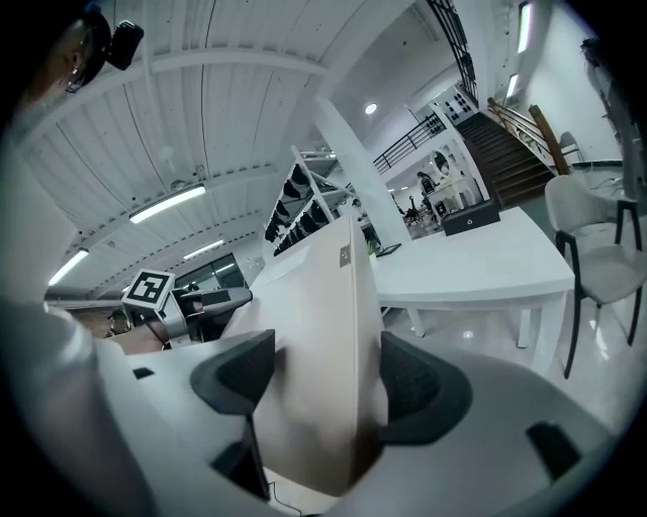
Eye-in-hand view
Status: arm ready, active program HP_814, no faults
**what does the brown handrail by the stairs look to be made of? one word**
Wood

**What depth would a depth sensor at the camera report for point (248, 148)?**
Approximately 194 cm

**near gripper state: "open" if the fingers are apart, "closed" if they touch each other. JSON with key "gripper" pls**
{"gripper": "open"}

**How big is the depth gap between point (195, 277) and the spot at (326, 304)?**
Approximately 401 cm

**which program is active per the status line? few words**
Program HP_814

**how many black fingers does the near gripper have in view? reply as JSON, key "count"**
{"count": 2}

